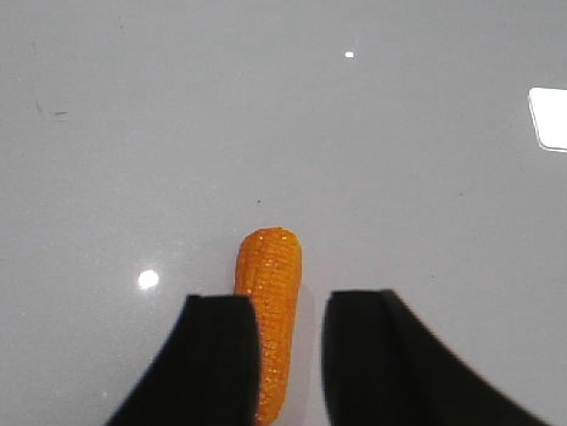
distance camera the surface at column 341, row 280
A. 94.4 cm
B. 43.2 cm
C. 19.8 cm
B.
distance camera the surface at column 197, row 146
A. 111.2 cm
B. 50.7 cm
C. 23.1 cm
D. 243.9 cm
B.
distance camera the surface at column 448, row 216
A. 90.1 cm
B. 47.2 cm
B.
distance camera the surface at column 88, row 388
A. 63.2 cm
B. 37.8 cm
B.
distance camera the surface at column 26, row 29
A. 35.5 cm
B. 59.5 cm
B.
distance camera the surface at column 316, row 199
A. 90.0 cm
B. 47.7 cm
B.
